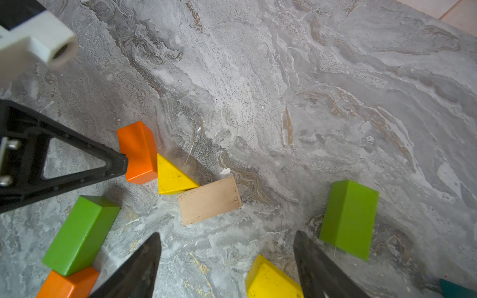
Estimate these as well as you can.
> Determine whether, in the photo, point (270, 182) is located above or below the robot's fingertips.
above
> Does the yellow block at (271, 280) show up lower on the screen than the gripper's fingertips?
yes
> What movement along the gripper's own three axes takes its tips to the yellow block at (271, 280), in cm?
3.6 centimeters right, 7.3 centimeters down and 1.8 centimeters forward
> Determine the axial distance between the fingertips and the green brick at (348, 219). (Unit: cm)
~4.9 centimeters
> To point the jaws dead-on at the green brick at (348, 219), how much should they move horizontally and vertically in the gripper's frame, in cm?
11.0 centimeters right and 3.7 centimeters down
